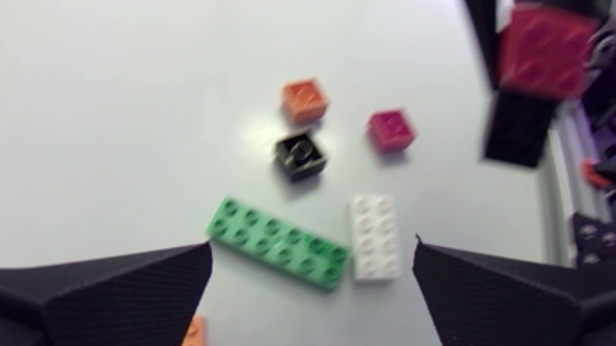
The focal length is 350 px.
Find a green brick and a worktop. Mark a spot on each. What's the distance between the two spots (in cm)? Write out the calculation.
Green brick: pixel (278, 243), depth ≈ 23.6 cm
Worktop: pixel (67, 95), depth ≈ 29.5 cm
Offset across the image ≈ 26.4 cm
Depth offset = 29.5 - 23.6 = 5.9 cm
Distance = √(offset across the image² + depth offset²) = √(26.4² + 5.9²) = 27.1 cm
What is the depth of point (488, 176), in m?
0.326
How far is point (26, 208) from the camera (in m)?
0.226
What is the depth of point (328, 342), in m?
0.221
